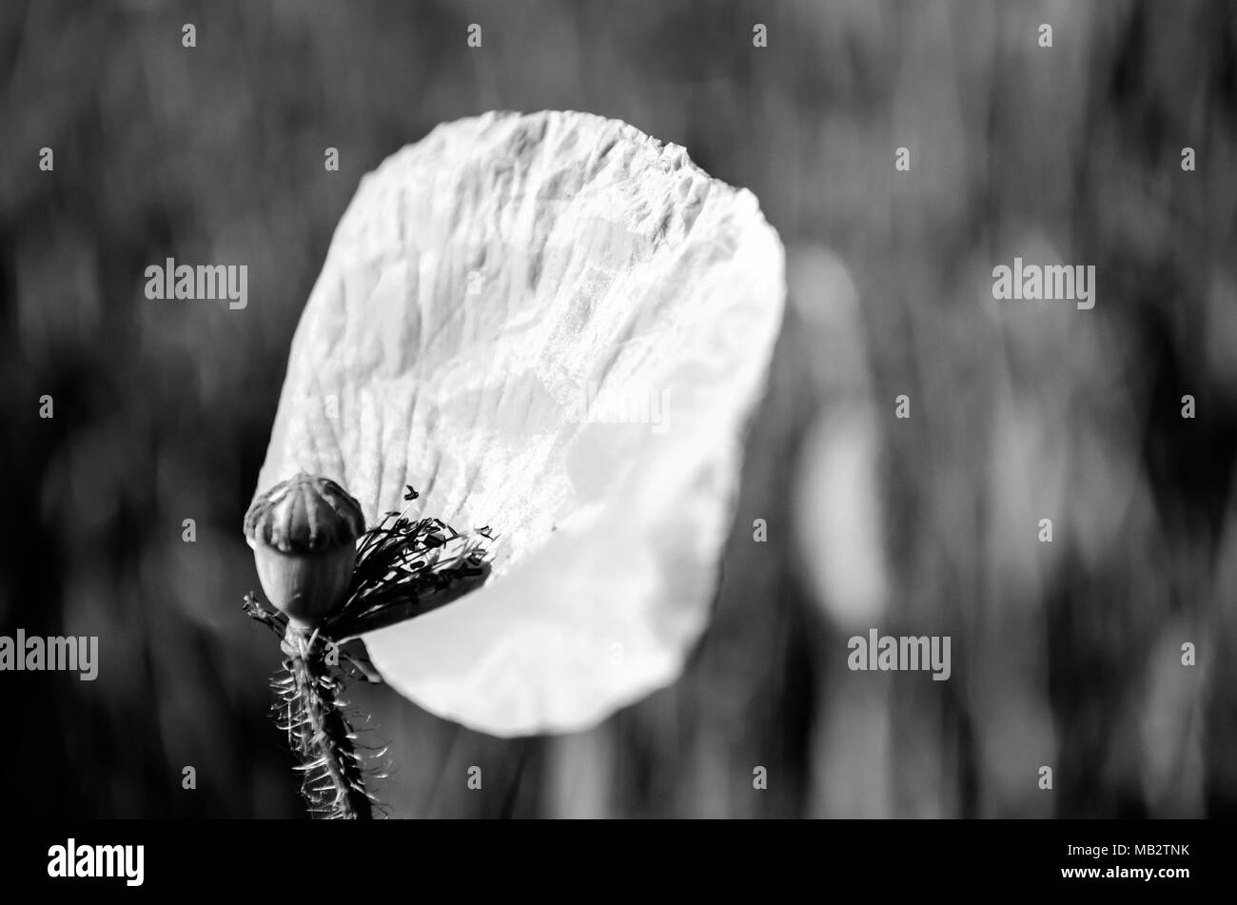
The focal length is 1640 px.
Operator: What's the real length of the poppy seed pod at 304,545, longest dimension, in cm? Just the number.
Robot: 1.1
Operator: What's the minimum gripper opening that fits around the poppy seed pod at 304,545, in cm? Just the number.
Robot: 0.8
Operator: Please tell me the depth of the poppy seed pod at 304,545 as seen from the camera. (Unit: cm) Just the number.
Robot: 11.9
